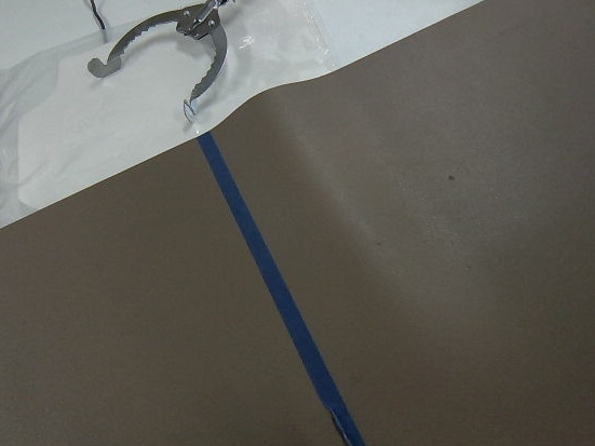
The spot at (562, 370) lies at roughly 0.236 metres from the camera.
The spot at (65, 129) lies at roughly 0.516 metres from the camera.
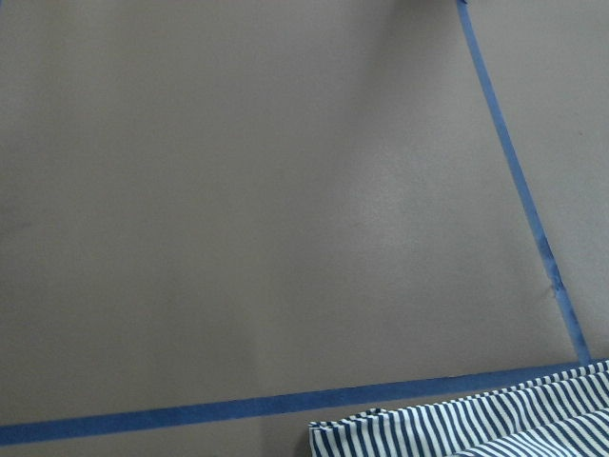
The spot at (511, 430) lies at roughly 0.262 metres from the camera.
The spot at (250, 434) lies at roughly 0.248 metres from the camera.
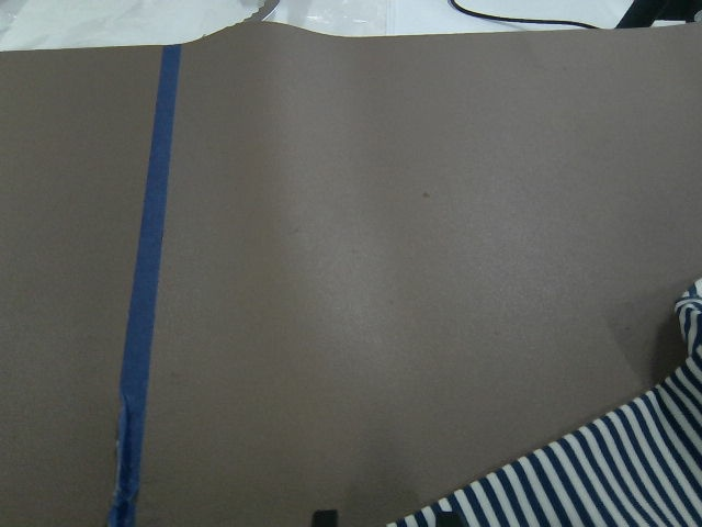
The spot at (609, 430) lies at roughly 0.180 metres from the camera.
The spot at (399, 469) lies at roughly 0.172 metres from the camera.
